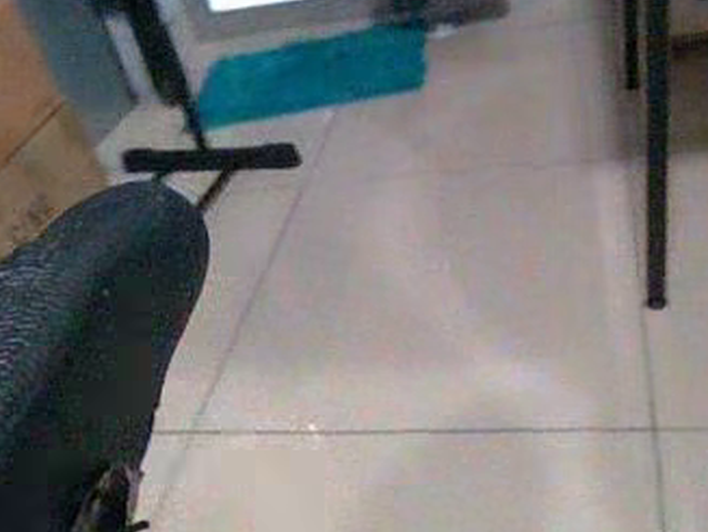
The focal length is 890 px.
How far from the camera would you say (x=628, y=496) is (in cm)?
89.1

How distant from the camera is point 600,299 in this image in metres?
1.084

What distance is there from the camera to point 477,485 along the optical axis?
0.938 m

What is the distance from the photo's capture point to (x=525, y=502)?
0.912m

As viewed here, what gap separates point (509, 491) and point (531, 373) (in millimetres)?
154

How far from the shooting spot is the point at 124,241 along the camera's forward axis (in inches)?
3.12

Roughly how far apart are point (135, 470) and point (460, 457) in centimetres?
91.4

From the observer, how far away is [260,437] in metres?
1.049

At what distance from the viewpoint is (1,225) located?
126.7 centimetres

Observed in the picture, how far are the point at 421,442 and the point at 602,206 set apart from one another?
1.459ft

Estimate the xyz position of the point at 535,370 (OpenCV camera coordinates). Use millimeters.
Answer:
(211, 120, 1026)

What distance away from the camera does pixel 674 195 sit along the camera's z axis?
1198 millimetres

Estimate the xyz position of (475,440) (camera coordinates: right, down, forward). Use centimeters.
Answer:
(13.3, 18.9, 98.0)

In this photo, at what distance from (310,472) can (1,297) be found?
952 mm

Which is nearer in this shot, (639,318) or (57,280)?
(57,280)

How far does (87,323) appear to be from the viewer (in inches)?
2.83

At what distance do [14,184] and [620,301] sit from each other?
0.857 m

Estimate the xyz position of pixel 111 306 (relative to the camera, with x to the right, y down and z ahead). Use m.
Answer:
(-0.020, 0.003, 0.076)

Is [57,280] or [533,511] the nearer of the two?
[57,280]

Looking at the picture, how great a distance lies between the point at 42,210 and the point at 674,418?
3.067 feet
